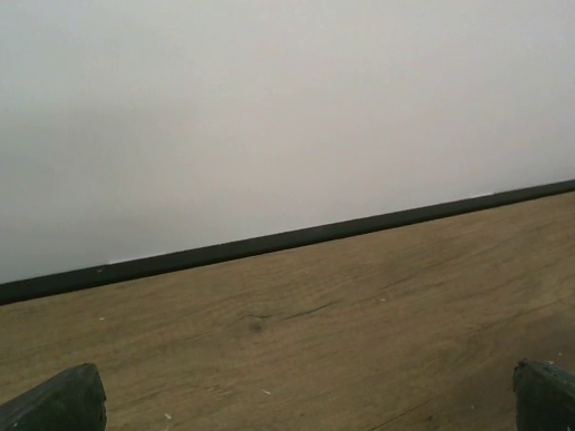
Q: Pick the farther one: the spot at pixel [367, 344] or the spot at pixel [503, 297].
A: spot at pixel [503, 297]
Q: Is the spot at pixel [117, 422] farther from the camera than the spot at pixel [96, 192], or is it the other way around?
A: spot at pixel [96, 192]
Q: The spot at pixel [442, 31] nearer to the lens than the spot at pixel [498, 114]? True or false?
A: True
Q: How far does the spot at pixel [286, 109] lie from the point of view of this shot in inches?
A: 17.5
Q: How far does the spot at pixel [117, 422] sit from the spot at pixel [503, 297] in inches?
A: 17.8
